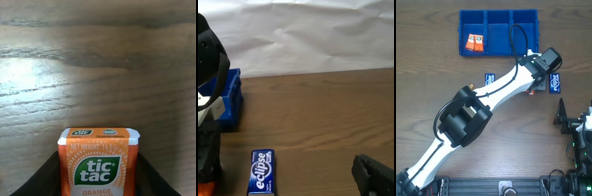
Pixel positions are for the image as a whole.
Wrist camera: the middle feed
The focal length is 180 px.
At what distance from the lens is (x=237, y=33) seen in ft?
1.644

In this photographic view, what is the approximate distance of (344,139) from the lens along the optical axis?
0.352 metres

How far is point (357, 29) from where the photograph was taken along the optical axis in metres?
0.572

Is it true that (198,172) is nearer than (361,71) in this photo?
Yes

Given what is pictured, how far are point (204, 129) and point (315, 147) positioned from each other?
0.200 metres

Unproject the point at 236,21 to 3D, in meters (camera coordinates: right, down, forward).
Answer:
(-0.167, -0.215, 0.483)

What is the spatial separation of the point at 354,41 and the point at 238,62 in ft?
1.226

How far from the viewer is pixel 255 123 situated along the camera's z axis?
39.0 cm

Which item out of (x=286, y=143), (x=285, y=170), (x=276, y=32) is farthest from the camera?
(x=276, y=32)

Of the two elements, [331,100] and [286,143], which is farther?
[331,100]

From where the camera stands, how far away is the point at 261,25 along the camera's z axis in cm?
50.0

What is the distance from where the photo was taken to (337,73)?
63.2cm

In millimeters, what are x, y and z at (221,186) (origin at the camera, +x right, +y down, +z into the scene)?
(-113, 136, 257)

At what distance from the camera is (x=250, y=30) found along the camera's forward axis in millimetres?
502

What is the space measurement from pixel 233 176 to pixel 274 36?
1.302 feet

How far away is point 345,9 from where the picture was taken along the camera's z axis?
53.5 centimetres

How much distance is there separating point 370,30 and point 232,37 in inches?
16.52
